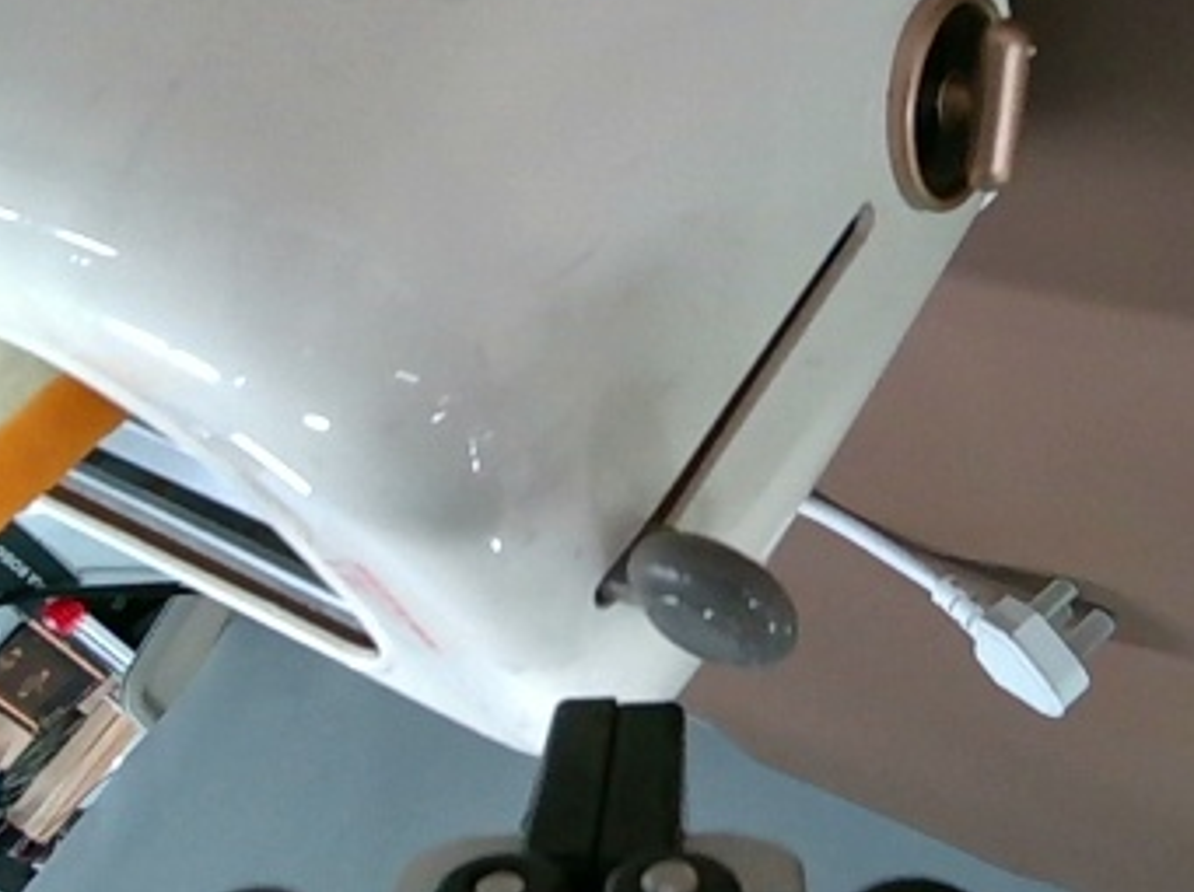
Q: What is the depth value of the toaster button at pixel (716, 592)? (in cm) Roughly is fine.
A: Its depth is about 17 cm.
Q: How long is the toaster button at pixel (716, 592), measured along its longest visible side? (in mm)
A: close to 25 mm
